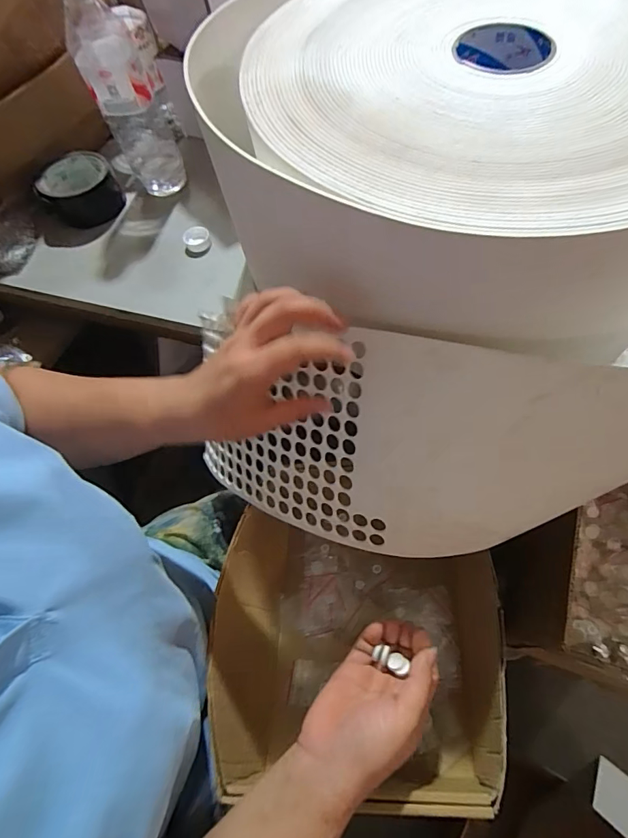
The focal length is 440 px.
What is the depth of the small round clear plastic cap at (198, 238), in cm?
54.2
